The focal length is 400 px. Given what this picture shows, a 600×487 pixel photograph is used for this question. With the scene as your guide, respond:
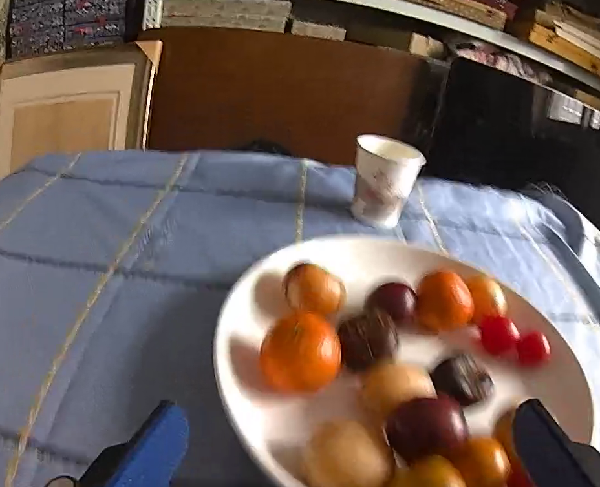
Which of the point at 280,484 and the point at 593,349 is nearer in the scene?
the point at 280,484

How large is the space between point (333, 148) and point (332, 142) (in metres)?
0.019

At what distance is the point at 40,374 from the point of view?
20.9cm

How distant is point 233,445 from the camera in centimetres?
19.5

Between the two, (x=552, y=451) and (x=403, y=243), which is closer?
(x=552, y=451)

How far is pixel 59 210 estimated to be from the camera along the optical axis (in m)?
0.371

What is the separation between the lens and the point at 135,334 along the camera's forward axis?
9.98 inches

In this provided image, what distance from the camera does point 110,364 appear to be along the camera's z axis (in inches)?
8.98

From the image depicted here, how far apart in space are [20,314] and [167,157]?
1.010 feet

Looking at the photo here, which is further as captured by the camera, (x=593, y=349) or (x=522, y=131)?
(x=522, y=131)

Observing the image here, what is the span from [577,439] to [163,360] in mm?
269

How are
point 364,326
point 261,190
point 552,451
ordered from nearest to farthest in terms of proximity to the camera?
1. point 552,451
2. point 364,326
3. point 261,190

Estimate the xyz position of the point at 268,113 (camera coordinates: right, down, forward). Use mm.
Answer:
(-101, -396, 1164)

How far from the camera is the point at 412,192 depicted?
50.7 centimetres

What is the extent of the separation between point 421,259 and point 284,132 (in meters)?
0.945

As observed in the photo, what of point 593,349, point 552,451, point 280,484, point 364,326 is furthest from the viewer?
point 593,349

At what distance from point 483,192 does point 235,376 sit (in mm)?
484

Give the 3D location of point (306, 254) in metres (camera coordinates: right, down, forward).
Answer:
(0.005, 0.009, 0.302)

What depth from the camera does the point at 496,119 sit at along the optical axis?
1080 mm

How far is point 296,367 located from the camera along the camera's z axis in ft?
0.683

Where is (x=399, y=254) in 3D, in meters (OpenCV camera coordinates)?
(0.084, 0.008, 0.329)

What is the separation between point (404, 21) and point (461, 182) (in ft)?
1.890

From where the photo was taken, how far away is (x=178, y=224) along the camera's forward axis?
37.9 cm
